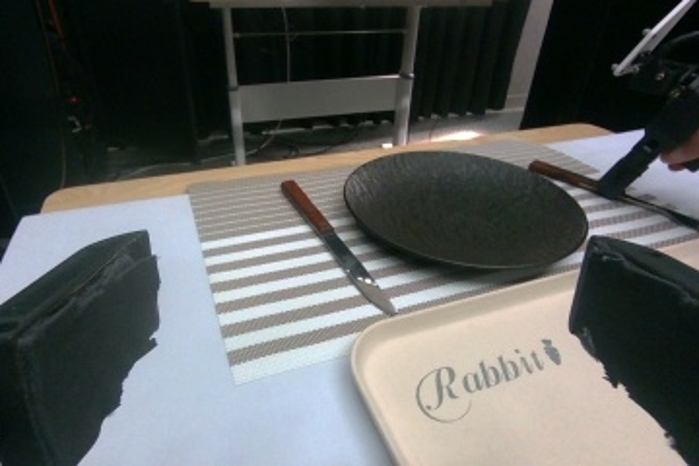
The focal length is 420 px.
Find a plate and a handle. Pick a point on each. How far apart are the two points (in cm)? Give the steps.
Plate: at (457, 208), depth ≈ 38.9 cm
Handle: at (292, 189), depth ≈ 41.6 cm
Gap in the image plane ≈ 15.6 cm
Depth gap = 41.6 − 38.9 = 2.7 cm
Distance = √(gap in the image plane² + depth gap²) = √(15.6² + 2.7²) = 15.8 cm
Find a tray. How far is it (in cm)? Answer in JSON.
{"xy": [486, 389], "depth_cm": 23.3}
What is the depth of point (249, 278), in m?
0.315
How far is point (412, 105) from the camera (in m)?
2.435
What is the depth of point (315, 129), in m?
2.343
